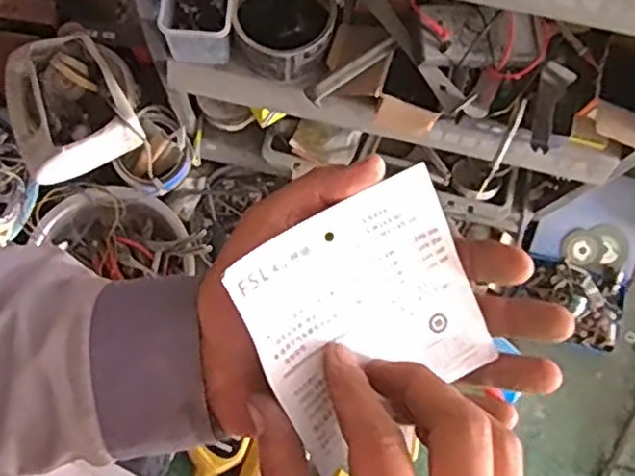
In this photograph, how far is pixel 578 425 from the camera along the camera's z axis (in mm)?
1455

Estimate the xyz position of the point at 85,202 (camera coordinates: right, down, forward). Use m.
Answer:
(-0.477, -0.073, 1.349)

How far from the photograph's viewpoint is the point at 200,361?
308 mm

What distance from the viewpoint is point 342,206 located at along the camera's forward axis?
30.1cm

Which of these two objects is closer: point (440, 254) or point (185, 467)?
point (440, 254)

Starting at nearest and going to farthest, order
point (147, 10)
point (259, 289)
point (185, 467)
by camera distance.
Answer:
1. point (259, 289)
2. point (147, 10)
3. point (185, 467)

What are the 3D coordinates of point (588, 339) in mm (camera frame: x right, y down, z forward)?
(551, 206, 1444)

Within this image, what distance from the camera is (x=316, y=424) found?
0.983 feet

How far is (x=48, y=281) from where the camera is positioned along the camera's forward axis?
1.105ft

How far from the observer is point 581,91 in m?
1.005

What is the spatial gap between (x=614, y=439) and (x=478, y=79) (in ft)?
2.800

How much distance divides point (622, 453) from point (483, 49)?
3.019 ft

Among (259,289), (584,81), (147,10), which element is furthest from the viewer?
(584,81)

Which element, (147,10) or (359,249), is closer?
(359,249)

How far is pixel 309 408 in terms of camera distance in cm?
29.9

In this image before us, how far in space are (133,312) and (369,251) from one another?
0.114 meters

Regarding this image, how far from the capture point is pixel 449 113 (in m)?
0.992

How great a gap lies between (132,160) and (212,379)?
3.689 feet

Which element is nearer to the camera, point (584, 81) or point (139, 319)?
point (139, 319)

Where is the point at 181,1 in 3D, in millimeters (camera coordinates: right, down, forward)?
(-212, -368, 1014)

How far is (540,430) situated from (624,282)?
1.158 feet

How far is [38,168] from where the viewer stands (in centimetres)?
121.1

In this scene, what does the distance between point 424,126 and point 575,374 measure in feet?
2.402
